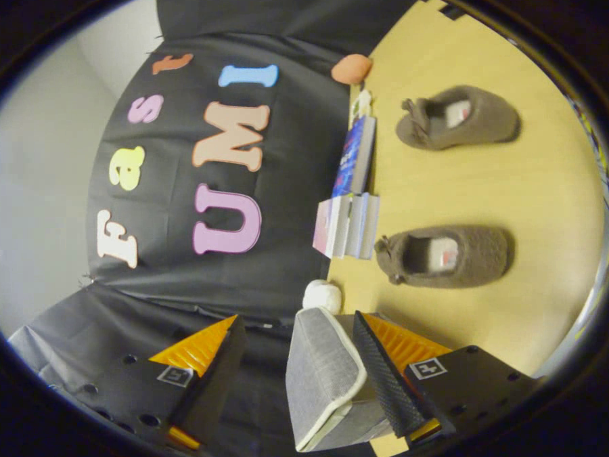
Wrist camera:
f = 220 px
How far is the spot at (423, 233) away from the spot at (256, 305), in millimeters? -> approximately 874 mm
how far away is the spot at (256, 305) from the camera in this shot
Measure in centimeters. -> approximately 93.9 cm
